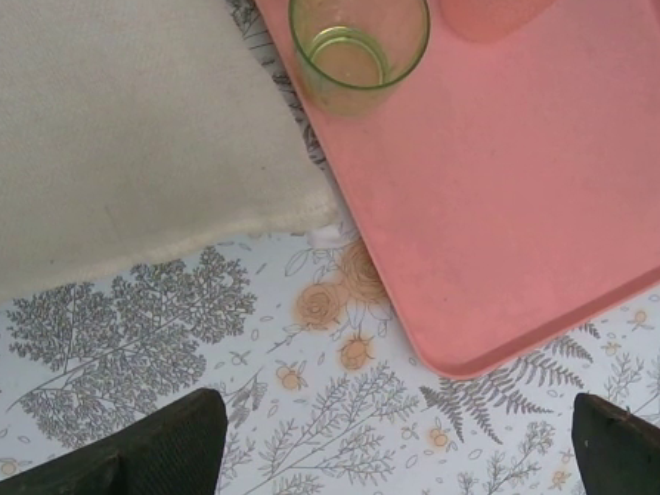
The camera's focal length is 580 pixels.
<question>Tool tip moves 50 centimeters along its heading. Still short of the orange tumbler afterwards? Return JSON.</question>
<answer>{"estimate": false}</answer>
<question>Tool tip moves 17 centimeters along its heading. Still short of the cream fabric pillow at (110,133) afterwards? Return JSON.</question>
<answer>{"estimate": false}</answer>
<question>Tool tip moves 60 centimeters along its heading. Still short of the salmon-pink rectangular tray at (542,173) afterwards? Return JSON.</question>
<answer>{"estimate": false}</answer>
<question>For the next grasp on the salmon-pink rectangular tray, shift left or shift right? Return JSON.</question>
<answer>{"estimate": "right"}</answer>
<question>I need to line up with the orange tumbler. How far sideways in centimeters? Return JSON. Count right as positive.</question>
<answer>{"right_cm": 5}</answer>
